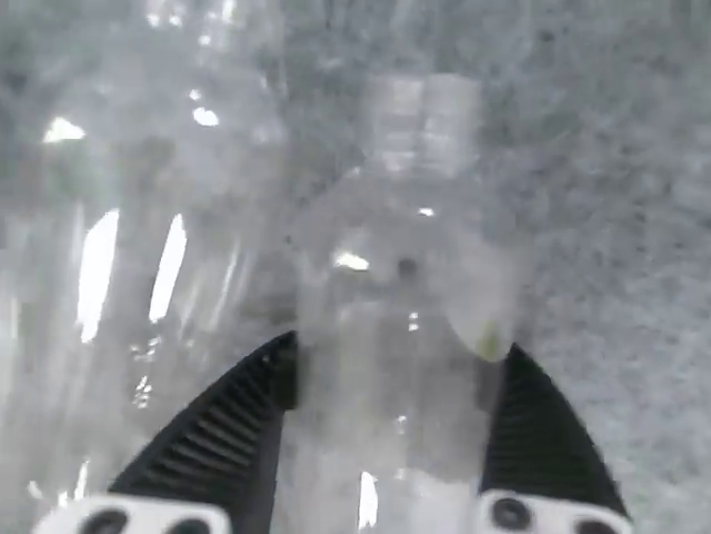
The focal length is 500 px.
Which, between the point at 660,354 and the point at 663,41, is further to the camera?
the point at 660,354

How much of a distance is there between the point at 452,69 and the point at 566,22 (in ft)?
0.074

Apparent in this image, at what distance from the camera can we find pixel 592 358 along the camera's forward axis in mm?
126

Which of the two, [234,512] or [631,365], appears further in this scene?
[631,365]

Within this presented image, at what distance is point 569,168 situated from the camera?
108mm

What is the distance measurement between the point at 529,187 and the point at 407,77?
1.39 inches

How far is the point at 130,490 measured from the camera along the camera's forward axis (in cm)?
8.3

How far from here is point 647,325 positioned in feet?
0.401

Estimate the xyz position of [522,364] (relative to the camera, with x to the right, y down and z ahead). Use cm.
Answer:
(3.6, 2.2, 11.5)

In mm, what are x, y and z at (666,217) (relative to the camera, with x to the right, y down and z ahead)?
(66, -11, 111)

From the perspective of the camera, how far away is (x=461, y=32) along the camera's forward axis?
0.321 ft

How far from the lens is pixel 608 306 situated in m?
0.120

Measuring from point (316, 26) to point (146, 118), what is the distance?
4.2 cm

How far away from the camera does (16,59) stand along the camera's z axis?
0.335 ft

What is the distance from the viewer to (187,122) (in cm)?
10.8

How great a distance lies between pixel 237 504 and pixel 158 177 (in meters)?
0.071

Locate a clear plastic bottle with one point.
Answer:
[406,256]
